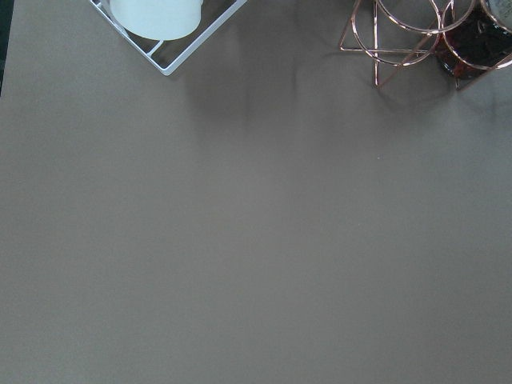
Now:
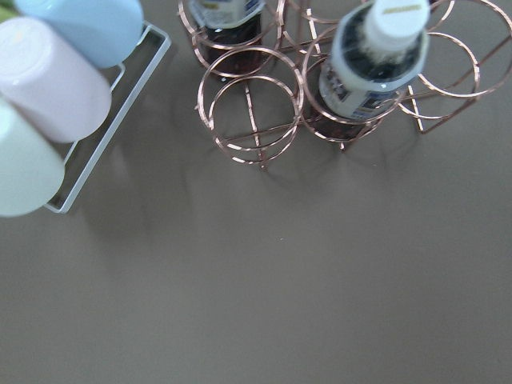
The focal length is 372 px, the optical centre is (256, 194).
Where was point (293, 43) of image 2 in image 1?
out of view
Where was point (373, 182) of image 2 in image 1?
[478, 127]
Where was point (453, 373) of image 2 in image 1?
out of view
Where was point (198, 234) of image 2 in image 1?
[296, 131]
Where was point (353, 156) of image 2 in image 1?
[465, 97]
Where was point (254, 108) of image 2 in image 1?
[377, 27]
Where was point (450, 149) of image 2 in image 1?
out of view
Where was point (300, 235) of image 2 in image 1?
[397, 159]
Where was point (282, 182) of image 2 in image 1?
[391, 103]
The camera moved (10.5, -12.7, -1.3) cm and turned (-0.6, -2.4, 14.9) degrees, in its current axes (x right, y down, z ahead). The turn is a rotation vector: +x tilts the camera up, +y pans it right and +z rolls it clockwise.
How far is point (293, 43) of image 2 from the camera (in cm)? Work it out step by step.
Match in image 1: out of view, so can't triangulate
Estimated depth: about 42.7 cm
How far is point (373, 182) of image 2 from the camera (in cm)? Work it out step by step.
Match in image 1: (478, 127)
Lens distortion: small
Without the rotation = (478, 127) rotated by (0.6, 2.4, -14.9) degrees = (474, 63)
Parallax in y = 63 - 182 = -119 px
Pixels from centre = 63 - 194 = -131 px
Depth = (focal length * move down - pixels from centre * move ahead) / parallax = (372 * (-12.7) - (-131) * (-1.3)) / (-119) = (-4724.4 - 170.3) / (-119) = -4894.7 / (-119) = 41.1 cm
